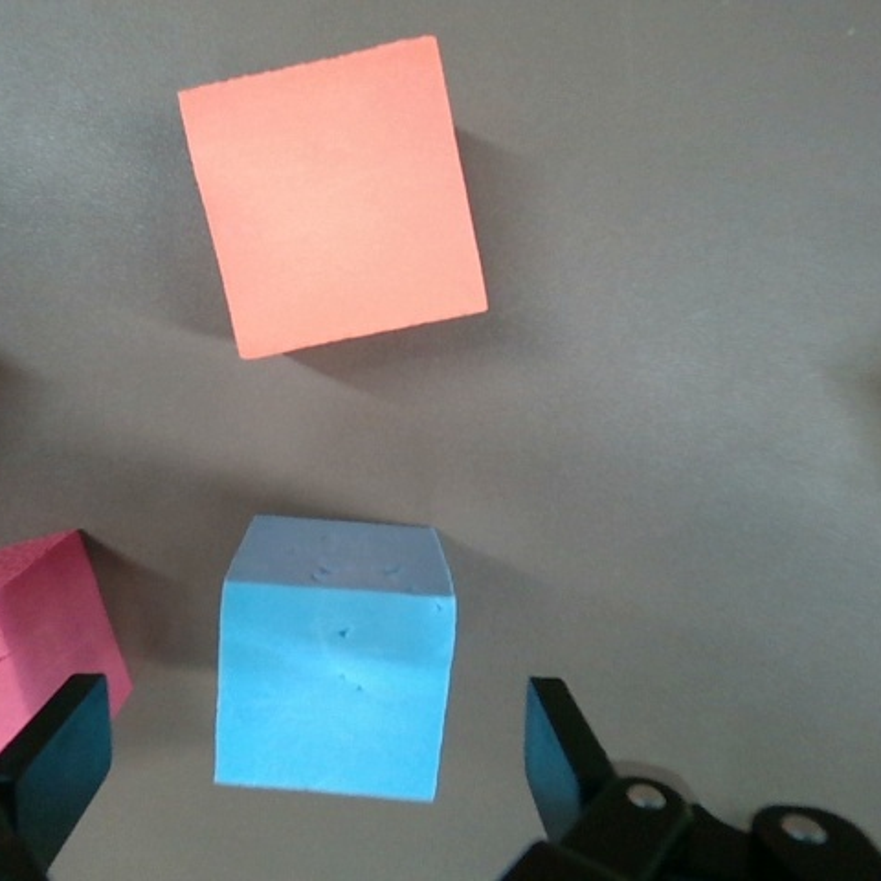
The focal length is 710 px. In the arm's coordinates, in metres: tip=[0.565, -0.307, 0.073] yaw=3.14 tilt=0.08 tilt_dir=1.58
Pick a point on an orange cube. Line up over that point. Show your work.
Orange cube: pixel (329, 193)
Going straight down, the gripper lands at: (322, 673)
Error right in the picture ≈ 0.006 m
Error up in the picture ≈ 0.119 m
Picture right, in the arm's axes = (cos(yaw), sin(yaw)) = (cos(3.14), sin(3.14)) = (-1.000, 0.002)
Picture up, in the arm's axes = (-sin(yaw), cos(yaw)) = (-0.002, -1.000)
Move = error right * picture right + error up * picture up = 0.006 * (-1.000, 0.002) + 0.119 * (-0.002, -1.000) = (-0.006, -0.119) m
Goal = tip + move = (0.565, -0.307) + (-0.006, -0.119) = (0.559, -0.426) m
Distance to move = sqrt((-0.006)^2 + (-0.119)^2) = 0.119 m
Lined up before moving (within 0.02 m)? 0.119 >= 0.02, so no
